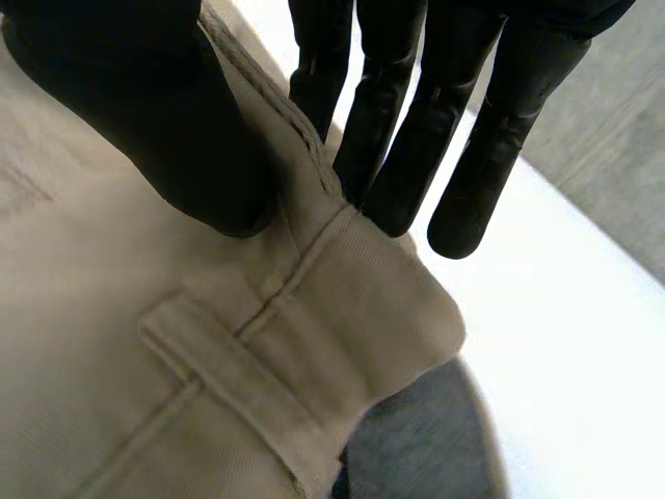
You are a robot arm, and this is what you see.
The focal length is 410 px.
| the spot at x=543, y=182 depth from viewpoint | 0.520 metres |
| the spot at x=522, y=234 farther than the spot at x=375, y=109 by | 0.226 metres |
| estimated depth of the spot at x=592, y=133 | 0.494 metres |
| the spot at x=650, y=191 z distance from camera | 0.457 metres |
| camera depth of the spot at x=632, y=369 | 0.279 metres |
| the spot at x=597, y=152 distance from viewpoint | 0.492 metres |
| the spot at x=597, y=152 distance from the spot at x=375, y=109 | 0.483 metres |
